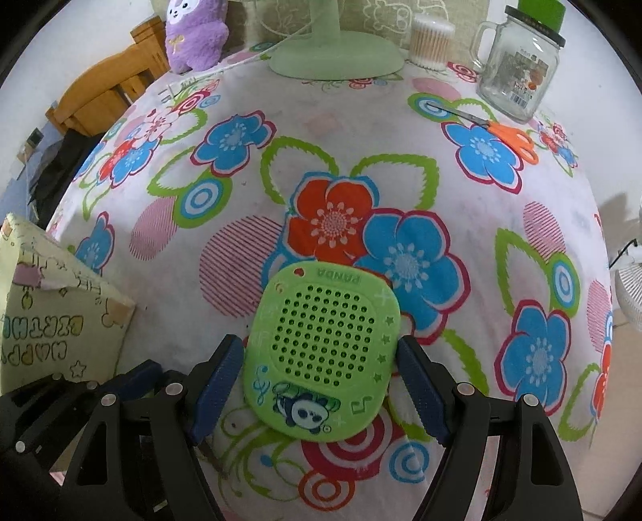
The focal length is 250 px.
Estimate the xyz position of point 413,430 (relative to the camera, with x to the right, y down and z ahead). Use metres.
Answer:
(0.049, 0.081, 0.103)

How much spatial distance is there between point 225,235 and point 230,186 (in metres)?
0.041

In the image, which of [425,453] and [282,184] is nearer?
[425,453]

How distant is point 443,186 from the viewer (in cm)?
14.9

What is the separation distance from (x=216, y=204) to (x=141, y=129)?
229mm

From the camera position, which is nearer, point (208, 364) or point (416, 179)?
point (208, 364)

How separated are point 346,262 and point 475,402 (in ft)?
0.318

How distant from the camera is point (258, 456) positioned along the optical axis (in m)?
0.104

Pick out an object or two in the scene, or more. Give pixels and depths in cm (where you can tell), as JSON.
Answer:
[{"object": "glass mug jar", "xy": [517, 67]}, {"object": "purple plush toy", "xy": [197, 31]}, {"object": "flowered tablecloth", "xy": [332, 120], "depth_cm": 17.9}, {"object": "green panda speaker", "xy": [321, 353], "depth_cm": 11.4}]

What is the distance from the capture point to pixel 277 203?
0.154m

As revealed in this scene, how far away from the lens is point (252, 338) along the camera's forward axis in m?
0.121

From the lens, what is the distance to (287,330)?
0.120 metres

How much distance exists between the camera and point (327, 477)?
0.098 meters

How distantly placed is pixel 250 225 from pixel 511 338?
0.584ft

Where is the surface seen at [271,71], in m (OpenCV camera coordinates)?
(-0.059, -0.254, 0.228)

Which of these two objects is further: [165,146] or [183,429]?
[165,146]

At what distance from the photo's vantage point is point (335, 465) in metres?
0.101

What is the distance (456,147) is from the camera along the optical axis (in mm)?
161
